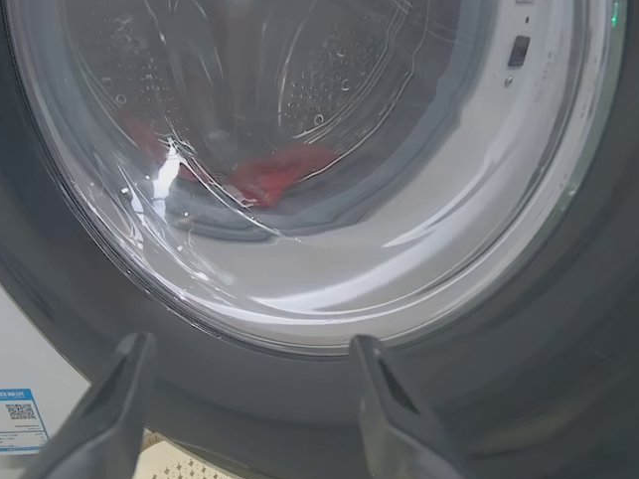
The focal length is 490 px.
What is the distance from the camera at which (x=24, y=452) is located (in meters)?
0.443

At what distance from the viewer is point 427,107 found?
1.262 ft

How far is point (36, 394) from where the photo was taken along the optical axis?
0.428 metres

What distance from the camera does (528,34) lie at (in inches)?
14.26

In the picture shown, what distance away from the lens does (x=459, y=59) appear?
0.374m
